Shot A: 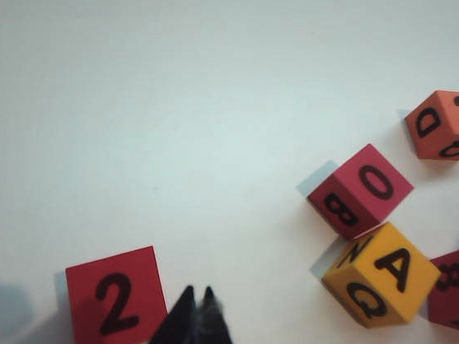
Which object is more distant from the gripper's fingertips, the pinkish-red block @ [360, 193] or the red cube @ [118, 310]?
the pinkish-red block

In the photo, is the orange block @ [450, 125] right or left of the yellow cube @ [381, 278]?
right

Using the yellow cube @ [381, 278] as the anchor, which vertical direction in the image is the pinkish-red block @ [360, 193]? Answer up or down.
up

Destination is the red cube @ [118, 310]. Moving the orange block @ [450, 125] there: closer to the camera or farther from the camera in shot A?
closer

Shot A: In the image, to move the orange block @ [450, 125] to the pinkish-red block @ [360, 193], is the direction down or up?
down

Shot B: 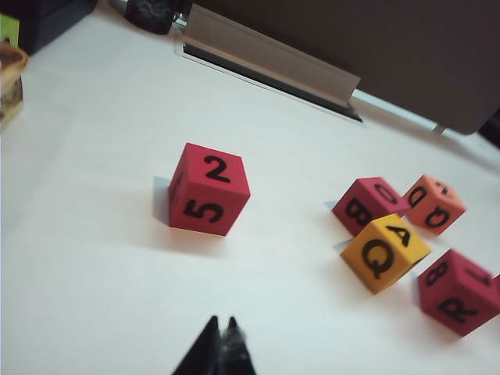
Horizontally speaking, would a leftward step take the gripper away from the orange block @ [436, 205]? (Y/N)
Y

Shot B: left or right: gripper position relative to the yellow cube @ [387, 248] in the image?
left

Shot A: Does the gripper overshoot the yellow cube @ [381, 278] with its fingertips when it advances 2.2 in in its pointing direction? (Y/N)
N

